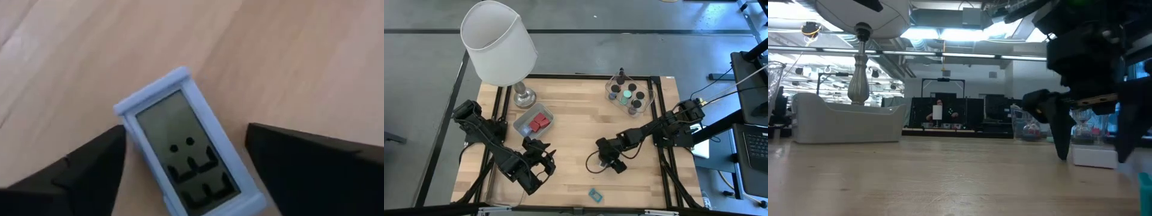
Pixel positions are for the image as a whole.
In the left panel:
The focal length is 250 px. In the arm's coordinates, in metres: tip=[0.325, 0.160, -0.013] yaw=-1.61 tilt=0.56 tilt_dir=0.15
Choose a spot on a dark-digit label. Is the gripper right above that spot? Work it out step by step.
Dark-digit label: at (186, 157)
Where the gripper would land: (190, 137)
Error right in the image ≈ -0.002 m
Error up in the image ≈ -0.008 m
Image right, in the arm's axes = (cos(yaw), sin(yaw)) = (cos(-1.61), sin(-1.61)) = (-0.039, -0.999)
Image up, in the arm's axes = (-sin(yaw), cos(yaw)) = (0.999, -0.039)
Move = error right · image right + error up · image up = -0.002 · (-0.039, -0.999) + (-0.008) · (0.999, -0.039) = (-0.008, 0.002) m
New position = tip + move = (0.325, 0.160) + (-0.008, 0.002) = (0.317, 0.162) m
Distance to move = √((-0.008)² + 0.002²) = 0.008 m
Lined up (within 0.02 m)? 0.008 < 0.02, so yes
